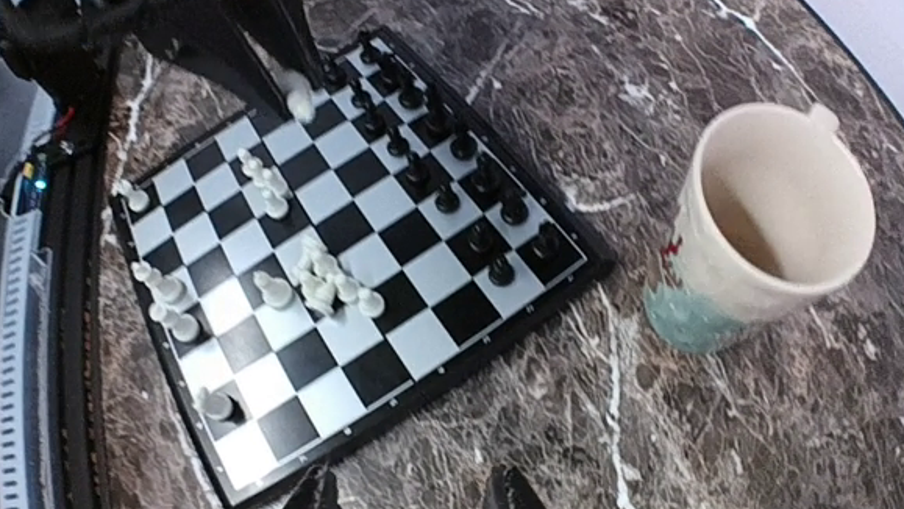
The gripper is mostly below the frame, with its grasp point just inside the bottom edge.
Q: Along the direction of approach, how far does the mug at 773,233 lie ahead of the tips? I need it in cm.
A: 14.6cm.
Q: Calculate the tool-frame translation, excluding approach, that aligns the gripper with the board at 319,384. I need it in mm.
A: Left by 55mm and down by 135mm.
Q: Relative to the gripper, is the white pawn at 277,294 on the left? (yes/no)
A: Yes.
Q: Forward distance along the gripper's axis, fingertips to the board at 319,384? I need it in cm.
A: 17.1cm.
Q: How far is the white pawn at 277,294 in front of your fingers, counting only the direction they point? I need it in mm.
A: 212mm.
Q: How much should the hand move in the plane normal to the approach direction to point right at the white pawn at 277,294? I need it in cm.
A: Left by 8.5cm and down by 9.7cm.
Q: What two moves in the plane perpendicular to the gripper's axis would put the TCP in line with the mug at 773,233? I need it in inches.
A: Right by 7.4in and down by 0.8in.
